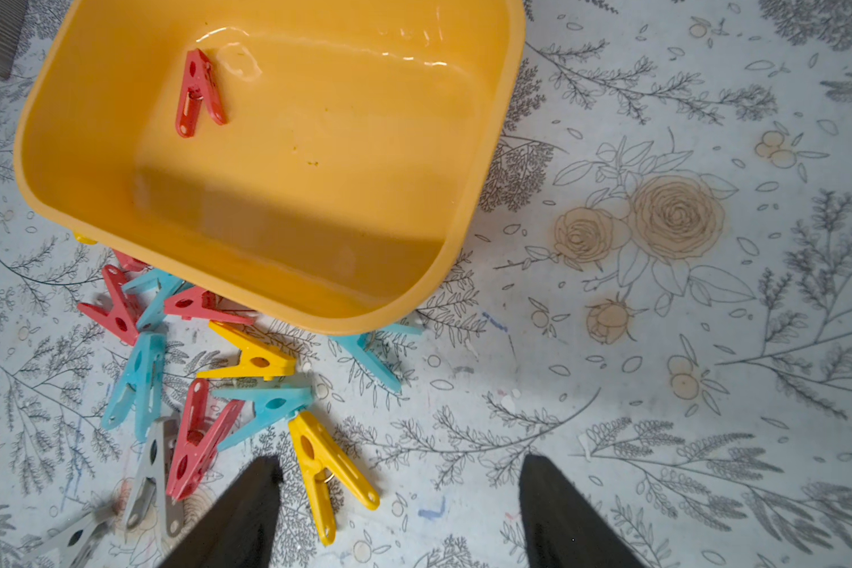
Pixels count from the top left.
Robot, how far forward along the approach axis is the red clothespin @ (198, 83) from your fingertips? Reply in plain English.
That'd be 206 mm.
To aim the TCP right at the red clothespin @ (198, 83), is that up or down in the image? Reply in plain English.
I'd say up.
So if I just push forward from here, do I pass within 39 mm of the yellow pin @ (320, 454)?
no
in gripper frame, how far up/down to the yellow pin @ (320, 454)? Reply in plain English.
It's 76 mm down in the gripper's frame.
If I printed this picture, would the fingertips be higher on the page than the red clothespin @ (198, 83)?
No.
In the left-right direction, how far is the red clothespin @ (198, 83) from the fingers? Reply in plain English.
Close to 133 mm left.
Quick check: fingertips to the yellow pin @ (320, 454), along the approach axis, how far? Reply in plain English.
The yellow pin @ (320, 454): 65 mm.
